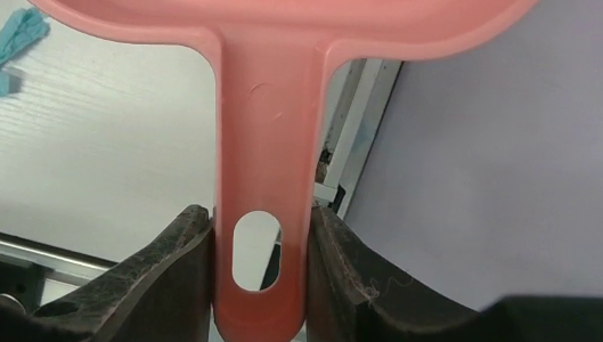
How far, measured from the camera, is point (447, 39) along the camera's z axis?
116 mm

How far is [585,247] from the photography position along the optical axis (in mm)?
394

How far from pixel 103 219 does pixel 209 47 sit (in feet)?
0.775

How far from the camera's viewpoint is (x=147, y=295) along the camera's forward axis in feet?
0.259

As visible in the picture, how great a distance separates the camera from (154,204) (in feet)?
1.026

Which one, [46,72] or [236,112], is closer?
[236,112]

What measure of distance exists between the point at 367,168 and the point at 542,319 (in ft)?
1.029

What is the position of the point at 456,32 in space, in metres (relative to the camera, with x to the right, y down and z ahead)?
(0.036, -0.033, 0.118)

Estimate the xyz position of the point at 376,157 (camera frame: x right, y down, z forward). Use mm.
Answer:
(51, -9, 346)

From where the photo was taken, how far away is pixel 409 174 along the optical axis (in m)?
0.353

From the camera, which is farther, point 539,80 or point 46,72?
point 539,80

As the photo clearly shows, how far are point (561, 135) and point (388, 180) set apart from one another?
0.130 m

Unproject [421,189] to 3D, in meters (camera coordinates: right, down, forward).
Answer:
(0.084, 0.013, 0.358)

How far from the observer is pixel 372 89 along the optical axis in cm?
33.0

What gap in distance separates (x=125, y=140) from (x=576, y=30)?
0.310 metres

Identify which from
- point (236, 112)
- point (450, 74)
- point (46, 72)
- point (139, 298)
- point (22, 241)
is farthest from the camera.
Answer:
point (450, 74)

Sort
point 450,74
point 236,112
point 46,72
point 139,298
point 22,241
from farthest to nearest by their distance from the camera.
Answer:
point 450,74, point 22,241, point 46,72, point 236,112, point 139,298

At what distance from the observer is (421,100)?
1.124 ft

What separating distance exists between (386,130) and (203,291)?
24.2cm

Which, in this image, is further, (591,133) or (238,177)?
(591,133)

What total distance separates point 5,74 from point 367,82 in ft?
0.724

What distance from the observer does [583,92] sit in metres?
0.360

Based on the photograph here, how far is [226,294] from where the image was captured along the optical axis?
0.405 ft
